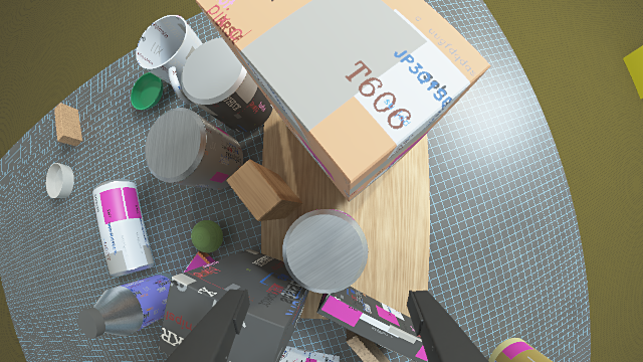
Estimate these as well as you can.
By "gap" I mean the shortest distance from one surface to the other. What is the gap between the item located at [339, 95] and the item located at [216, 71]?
0.9 inches.
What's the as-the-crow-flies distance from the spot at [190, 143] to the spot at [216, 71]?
2.8 inches.
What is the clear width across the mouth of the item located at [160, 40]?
3.0 inches.
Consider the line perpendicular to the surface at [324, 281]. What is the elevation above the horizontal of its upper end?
90°.
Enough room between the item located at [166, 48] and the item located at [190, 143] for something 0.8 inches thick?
Yes.
